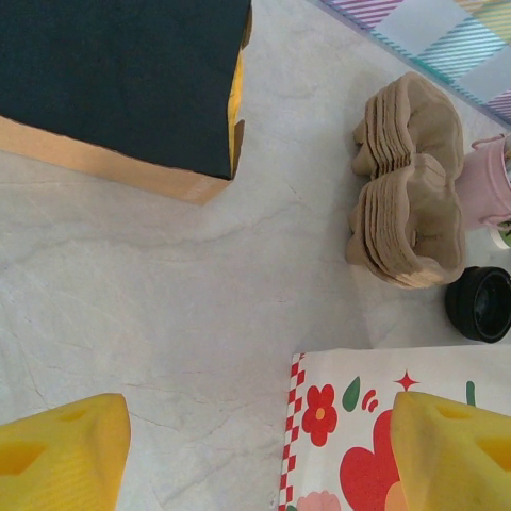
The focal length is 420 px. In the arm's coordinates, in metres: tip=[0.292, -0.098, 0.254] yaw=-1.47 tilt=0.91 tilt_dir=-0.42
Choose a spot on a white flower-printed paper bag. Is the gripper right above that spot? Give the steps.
White flower-printed paper bag: pixel (368, 430)
Where the gripper would land: (71, 397)
Offset right in the image ≈ 0.172 m
Offset up in the image ≈ -0.022 m
Image right, in the arm's axes = (cos(yaw), sin(yaw)) = (cos(-1.47), sin(-1.47)) = (0.101, -0.995)
Image up, in the arm's axes = (-sin(yaw), cos(yaw)) = (0.995, 0.101)
Move = offset right · image right + offset up · image up = 0.172 · (0.101, -0.995) + (-0.022) · (0.995, 0.101) = (-0.005, -0.173) m
Goal = tip + move = (0.292, -0.098) + (-0.005, -0.173) = (0.287, -0.271) m
Length of the move = √((-0.005)² + (-0.173)²) = 0.173 m
Lined up (within 0.02 m)? 0.173 ≥ 0.02, so no
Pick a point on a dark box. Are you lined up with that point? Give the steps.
Dark box: pixel (81, 85)
Where the gripper would land: (71, 397)
Offset right in the image ≈ -0.026 m (as if seen from straight overhead; perspective puts the point's pixel right of the landing spot)
Offset up in the image ≈ 0.206 m
Image right, in the arm's axes = (cos(yaw), sin(yaw)) = (cos(-1.47), sin(-1.47)) = (0.101, -0.995)
Image up, in the arm's axes = (-sin(yaw), cos(yaw)) = (0.995, 0.101)
Move = offset right · image right + offset up · image up = -0.026 · (0.101, -0.995) + 0.206 · (0.995, 0.101) = (0.202, 0.047) m
Goal = tip + move = (0.292, -0.098) + (0.202, 0.047) = (0.494, -0.051) m
Length of the move = √(0.202² + 0.047²) = 0.207 m
Lined up (within 0.02 m)? 0.207 ≥ 0.02, so no
